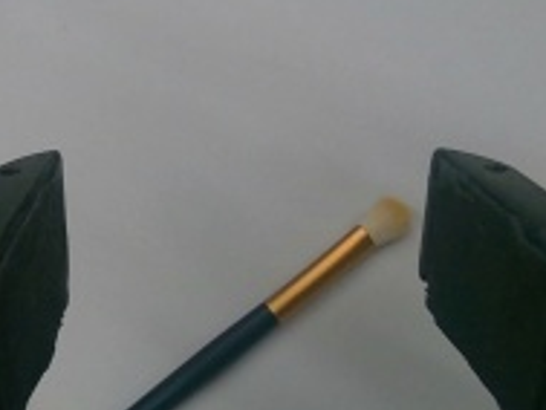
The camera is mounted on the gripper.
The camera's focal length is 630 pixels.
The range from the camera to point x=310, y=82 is 0.20 meters.
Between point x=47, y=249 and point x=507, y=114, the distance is 0.15 meters.
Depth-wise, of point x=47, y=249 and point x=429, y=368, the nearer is point x=47, y=249.
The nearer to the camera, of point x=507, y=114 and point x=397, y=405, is point x=397, y=405.
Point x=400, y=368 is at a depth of 0.17 meters.
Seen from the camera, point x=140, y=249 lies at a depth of 0.19 meters.
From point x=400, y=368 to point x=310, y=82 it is 0.09 meters.
